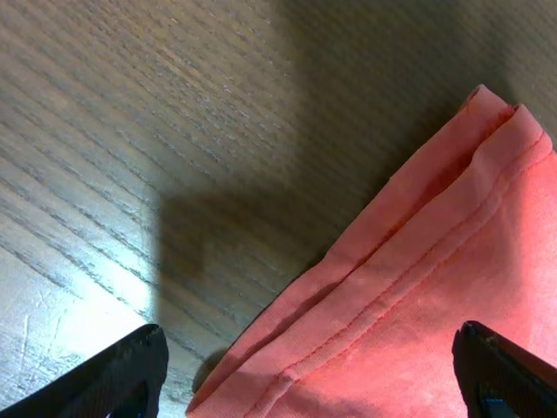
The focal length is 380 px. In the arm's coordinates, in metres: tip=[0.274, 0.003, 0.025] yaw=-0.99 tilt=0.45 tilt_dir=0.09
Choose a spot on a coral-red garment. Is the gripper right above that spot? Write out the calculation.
Coral-red garment: pixel (485, 242)
Where the gripper would land: (284, 298)
Gap right in the image ~ 0.077 m
Gap up in the image ~ 0.019 m
Image right, in the arm's axes = (cos(yaw), sin(yaw)) = (cos(-0.99), sin(-0.99)) = (0.549, -0.836)
Image up, in the arm's axes = (-sin(yaw), cos(yaw)) = (0.836, 0.549)
Move = gap right * image right + gap up * image up = 0.077 * (0.549, -0.836) + 0.019 * (0.836, 0.549) = (0.058, -0.054) m
New position = tip + move = (0.274, 0.003) + (0.058, -0.054) = (0.332, -0.051) m
Length of the move = sqrt(0.058**2 + (-0.054)**2) = 0.079 m
Lined up (within 0.02 m)? 0.079 >= 0.02, so no
